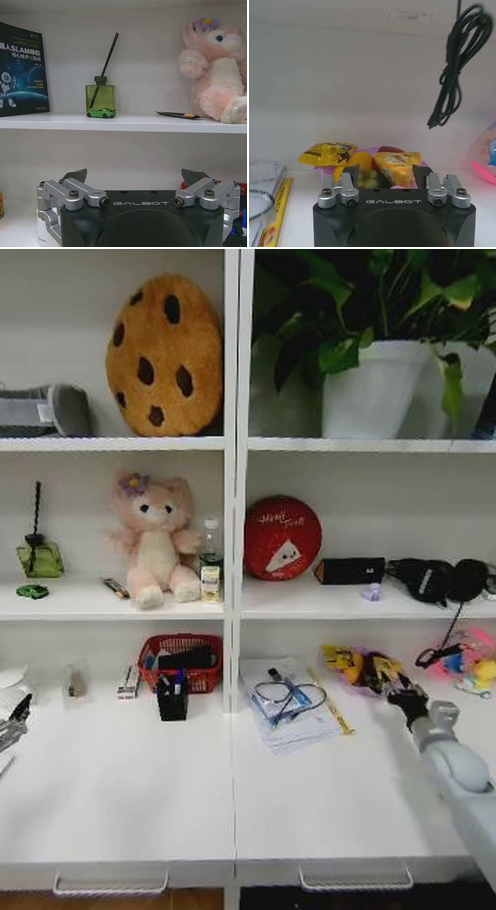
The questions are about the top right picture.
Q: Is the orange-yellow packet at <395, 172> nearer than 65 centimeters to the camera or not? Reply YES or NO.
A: YES.
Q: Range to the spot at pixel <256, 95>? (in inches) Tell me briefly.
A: The depth of the spot at pixel <256, 95> is 17.5 inches.
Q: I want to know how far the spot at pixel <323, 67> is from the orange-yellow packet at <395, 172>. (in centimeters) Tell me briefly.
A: From the spot at pixel <323, 67> to the orange-yellow packet at <395, 172> it is 27.6 centimeters.
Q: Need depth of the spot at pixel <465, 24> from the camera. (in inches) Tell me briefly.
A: The spot at pixel <465, 24> lies at roughly 7.3 inches from the camera.
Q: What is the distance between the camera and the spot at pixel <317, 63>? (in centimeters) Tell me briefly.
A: The camera is separated from the spot at pixel <317, 63> by 44.2 centimeters.
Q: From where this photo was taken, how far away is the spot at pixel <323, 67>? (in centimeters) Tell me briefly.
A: The spot at pixel <323, 67> lies at roughly 44.5 centimeters from the camera.
